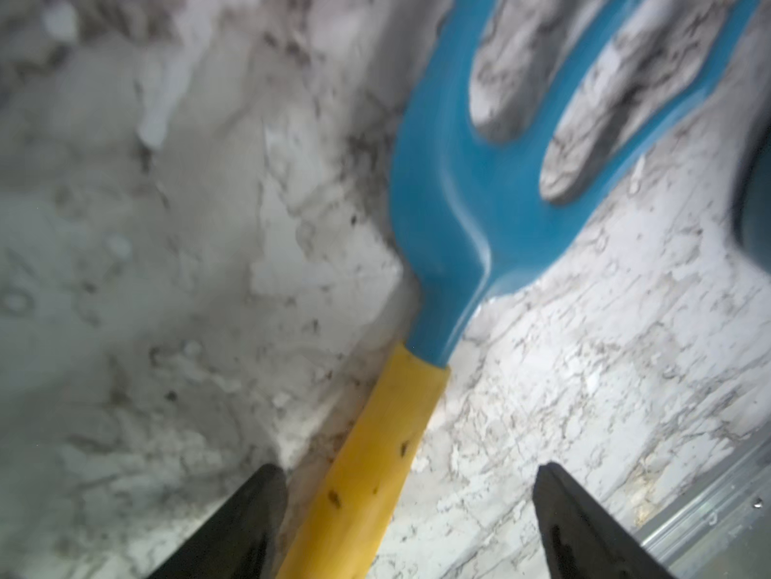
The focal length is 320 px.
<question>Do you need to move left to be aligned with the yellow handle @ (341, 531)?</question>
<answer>yes</answer>
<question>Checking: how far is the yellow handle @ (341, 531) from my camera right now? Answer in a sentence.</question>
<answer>Looking through the camera, the yellow handle @ (341, 531) is about 82 mm away.</answer>
